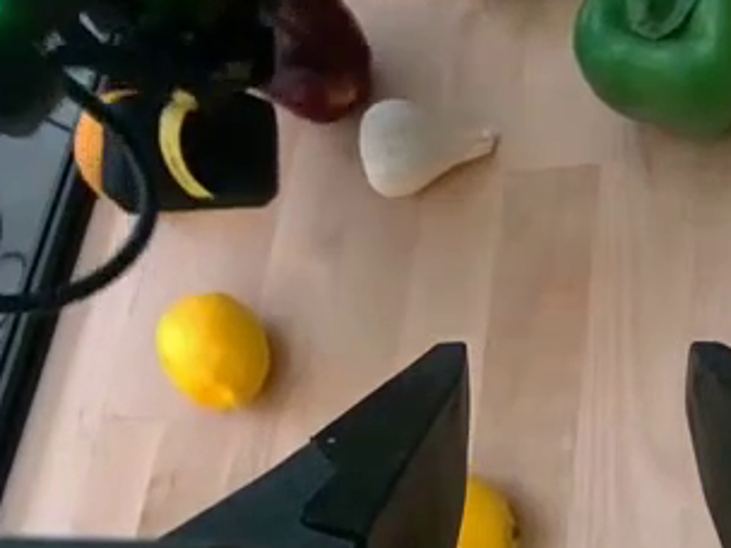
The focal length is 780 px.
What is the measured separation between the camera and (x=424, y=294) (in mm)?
389

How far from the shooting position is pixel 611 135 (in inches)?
14.15

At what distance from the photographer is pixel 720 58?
0.897 ft

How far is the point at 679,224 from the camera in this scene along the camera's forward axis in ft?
1.07

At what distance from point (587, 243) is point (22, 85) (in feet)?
0.77

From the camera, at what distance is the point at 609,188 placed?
0.35m

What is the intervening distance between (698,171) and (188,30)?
0.716 ft

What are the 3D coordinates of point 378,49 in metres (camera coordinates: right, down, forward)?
(0.009, -0.133, 0.464)

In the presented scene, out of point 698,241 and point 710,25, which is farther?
point 698,241

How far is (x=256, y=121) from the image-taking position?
0.995ft

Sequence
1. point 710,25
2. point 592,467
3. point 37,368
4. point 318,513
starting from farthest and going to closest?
point 37,368 > point 592,467 > point 710,25 > point 318,513

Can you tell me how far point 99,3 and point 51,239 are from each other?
287mm

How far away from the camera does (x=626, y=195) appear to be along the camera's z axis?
34.5 centimetres

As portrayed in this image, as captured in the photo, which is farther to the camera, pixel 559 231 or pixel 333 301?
pixel 333 301

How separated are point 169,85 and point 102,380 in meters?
0.25

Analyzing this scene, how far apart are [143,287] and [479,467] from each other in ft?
0.83

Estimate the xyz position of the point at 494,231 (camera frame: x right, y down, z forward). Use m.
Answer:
(0.064, -0.021, 0.378)

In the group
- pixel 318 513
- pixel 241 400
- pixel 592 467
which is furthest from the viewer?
pixel 241 400

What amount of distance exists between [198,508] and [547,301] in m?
0.21

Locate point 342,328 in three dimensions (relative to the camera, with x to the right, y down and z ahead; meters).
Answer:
(-0.010, 0.028, 0.410)

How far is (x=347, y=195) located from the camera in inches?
17.26

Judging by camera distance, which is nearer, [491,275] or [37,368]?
[491,275]

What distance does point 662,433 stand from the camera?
302mm
